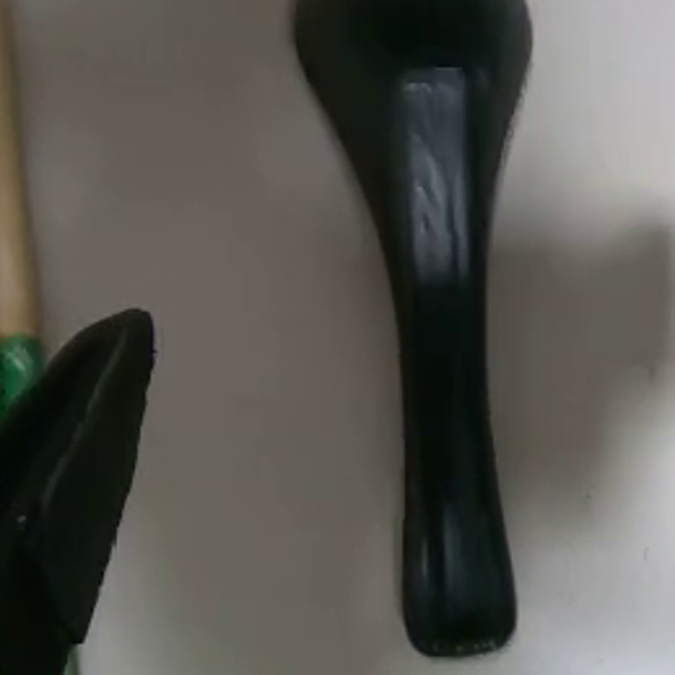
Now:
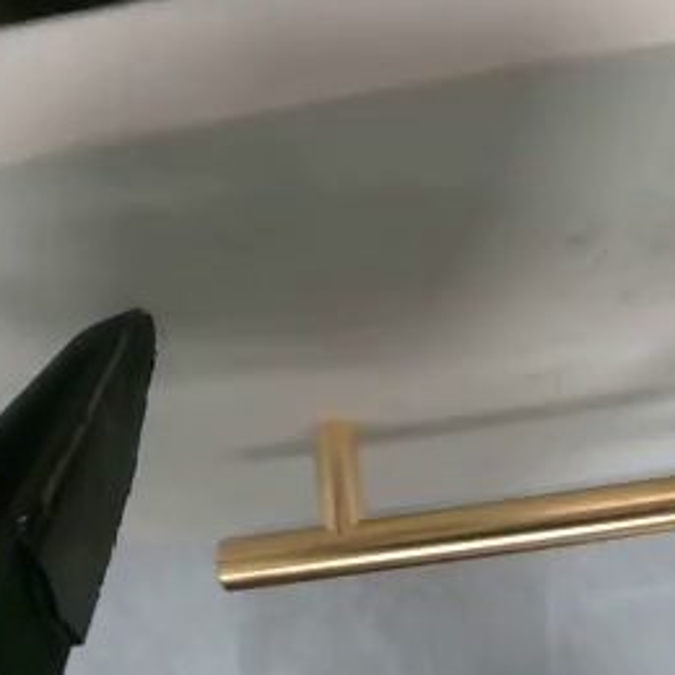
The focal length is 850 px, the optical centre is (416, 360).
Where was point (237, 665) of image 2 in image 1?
out of view
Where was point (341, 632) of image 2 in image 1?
out of view
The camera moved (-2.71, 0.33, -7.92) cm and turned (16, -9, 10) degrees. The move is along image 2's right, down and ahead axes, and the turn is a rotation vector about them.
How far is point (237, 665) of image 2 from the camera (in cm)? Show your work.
Match in image 1: out of view, so can't triangulate
Depth by eye ≈ 24.3 cm
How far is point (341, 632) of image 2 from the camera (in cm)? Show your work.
Match in image 1: out of view, so can't triangulate
Depth by eye ≈ 24.3 cm
